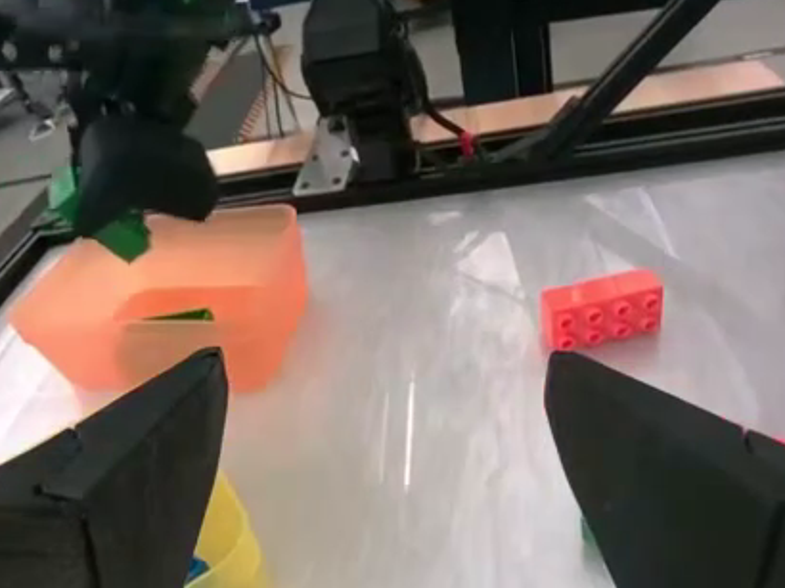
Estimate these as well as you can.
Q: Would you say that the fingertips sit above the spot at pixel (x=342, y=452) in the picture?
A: yes
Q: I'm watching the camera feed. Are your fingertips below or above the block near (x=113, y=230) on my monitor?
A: below
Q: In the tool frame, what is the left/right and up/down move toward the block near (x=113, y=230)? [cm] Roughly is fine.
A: left by 11 centimetres, then down by 3 centimetres
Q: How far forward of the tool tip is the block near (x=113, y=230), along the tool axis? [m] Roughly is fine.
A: approximately 0.18 metres
